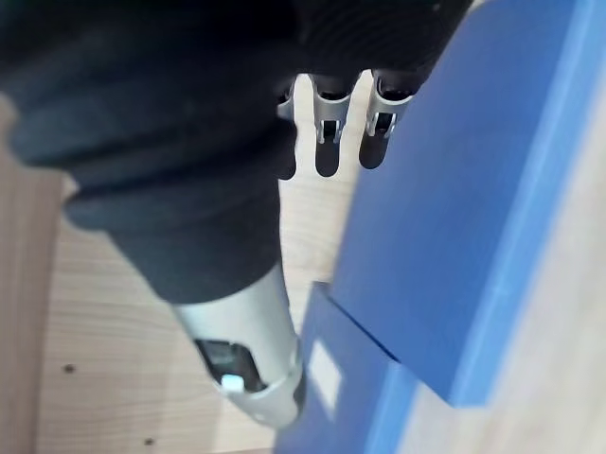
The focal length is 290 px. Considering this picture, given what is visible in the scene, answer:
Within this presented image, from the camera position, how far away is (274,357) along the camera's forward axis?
70 millimetres

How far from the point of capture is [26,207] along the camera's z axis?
0.960 ft

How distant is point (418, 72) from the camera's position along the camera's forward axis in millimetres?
73

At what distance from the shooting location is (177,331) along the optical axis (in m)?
0.427

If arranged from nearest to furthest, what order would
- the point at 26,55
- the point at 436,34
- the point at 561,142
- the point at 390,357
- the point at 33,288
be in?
the point at 26,55 → the point at 436,34 → the point at 561,142 → the point at 390,357 → the point at 33,288

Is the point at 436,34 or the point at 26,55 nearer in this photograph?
the point at 26,55

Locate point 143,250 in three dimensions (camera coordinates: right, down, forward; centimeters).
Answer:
(-2.6, 0.2, 5.0)

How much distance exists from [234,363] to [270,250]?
0.094 feet

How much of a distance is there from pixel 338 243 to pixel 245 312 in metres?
0.411

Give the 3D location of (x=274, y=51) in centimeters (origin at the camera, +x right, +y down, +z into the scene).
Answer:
(-0.3, -3.1, 4.9)

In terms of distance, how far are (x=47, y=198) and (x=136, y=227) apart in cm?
38.7

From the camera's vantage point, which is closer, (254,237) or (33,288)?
(254,237)

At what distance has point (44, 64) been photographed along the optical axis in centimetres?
3.7

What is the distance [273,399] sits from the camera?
79mm

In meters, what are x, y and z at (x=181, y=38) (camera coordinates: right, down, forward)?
(-0.015, -0.027, 0.039)

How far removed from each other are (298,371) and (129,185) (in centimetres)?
6.5

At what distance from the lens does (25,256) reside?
30.5 cm

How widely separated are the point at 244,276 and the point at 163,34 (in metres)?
0.039

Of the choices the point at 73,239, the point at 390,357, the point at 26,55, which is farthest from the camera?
the point at 73,239

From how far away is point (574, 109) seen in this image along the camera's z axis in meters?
0.181

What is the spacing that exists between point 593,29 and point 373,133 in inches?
6.81

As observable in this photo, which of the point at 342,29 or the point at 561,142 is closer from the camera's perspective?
the point at 342,29

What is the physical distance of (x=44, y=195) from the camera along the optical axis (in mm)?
324
